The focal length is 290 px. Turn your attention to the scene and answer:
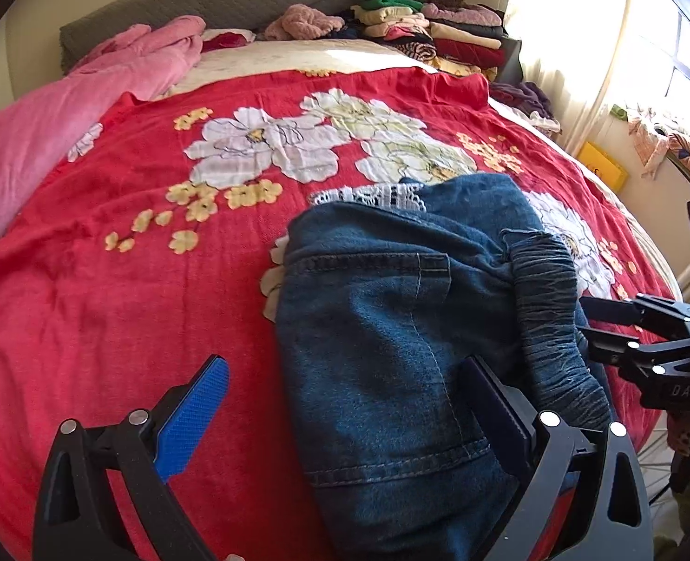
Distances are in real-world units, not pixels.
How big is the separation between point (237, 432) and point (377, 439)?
0.217 feet

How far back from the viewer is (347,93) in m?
0.349

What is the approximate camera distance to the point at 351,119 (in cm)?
29.7

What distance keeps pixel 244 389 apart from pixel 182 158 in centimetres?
22.2

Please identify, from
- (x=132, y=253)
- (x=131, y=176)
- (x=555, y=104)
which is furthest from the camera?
(x=555, y=104)

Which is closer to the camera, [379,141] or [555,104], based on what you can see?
[379,141]

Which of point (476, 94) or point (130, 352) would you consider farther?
point (476, 94)

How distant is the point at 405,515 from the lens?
67mm

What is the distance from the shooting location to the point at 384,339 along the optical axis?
0.104 m

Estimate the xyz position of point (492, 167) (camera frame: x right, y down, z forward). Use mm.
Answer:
(174, -133, 287)

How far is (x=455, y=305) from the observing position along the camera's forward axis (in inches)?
4.50

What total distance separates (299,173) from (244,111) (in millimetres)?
147

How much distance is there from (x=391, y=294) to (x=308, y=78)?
436 mm

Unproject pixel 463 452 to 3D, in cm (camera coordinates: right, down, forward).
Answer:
(4.2, 6.1, 8.1)

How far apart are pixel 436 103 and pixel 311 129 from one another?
28.8 cm

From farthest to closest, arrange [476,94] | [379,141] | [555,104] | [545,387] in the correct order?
[555,104] > [476,94] > [379,141] > [545,387]

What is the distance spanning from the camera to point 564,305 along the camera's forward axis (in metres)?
0.097

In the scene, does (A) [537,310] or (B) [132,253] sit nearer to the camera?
(A) [537,310]

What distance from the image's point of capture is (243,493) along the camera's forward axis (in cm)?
9.3

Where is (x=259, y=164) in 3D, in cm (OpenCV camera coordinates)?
(-7.4, -10.0, 22.4)

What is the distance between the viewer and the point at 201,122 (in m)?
0.249

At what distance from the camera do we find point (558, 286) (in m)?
0.100
